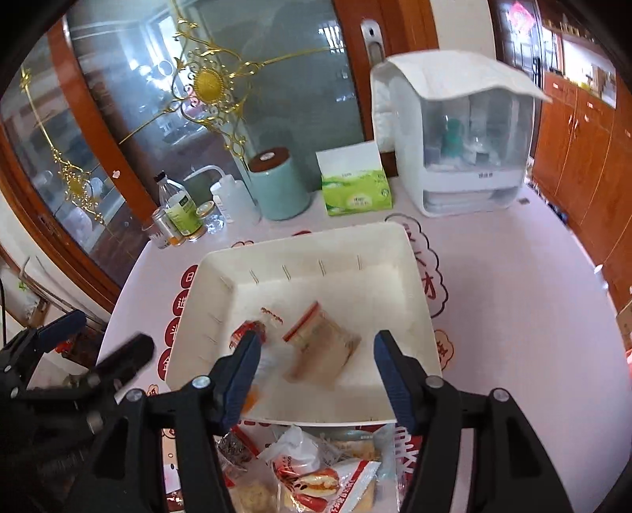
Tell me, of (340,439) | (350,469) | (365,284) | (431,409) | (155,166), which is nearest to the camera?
(431,409)

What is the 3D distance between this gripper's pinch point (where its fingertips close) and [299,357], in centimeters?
19.0

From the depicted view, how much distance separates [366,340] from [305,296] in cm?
11.8

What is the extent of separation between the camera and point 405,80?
23.6cm

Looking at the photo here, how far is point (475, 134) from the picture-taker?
282mm

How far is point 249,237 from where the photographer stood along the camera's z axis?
1.667 ft

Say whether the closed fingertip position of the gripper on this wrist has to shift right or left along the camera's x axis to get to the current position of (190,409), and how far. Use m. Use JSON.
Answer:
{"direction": "left", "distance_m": 0.041}

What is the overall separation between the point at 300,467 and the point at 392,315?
0.227 m

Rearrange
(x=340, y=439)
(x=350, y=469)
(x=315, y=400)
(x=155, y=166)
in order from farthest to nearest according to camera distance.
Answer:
(x=155, y=166)
(x=315, y=400)
(x=340, y=439)
(x=350, y=469)

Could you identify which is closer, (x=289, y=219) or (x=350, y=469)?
(x=350, y=469)

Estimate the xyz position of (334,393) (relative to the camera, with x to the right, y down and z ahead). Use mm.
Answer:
(22, 152, 274)

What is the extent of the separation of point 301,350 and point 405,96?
0.395 m

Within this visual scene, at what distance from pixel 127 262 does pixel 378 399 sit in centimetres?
159.9

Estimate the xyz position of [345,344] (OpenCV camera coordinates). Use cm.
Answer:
(3.7, 9.2, 29.5)

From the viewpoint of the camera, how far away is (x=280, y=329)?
347mm

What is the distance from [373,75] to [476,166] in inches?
9.18

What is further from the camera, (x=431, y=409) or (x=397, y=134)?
(x=397, y=134)

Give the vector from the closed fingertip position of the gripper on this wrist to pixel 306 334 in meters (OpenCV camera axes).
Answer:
(-0.015, 0.047, 0.186)

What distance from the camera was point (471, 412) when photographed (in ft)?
0.199

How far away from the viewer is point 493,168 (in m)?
0.298

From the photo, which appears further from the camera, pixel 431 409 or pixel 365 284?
pixel 365 284

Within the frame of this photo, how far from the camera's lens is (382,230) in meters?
0.317

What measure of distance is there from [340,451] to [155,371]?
0.357 meters

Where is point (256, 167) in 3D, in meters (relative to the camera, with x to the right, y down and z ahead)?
(-0.119, -0.205, 0.433)

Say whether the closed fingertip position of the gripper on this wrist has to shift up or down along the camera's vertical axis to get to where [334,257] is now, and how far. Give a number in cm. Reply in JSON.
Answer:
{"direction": "up", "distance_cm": 5.8}

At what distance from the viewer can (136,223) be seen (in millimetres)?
1319

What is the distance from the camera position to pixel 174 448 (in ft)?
0.830
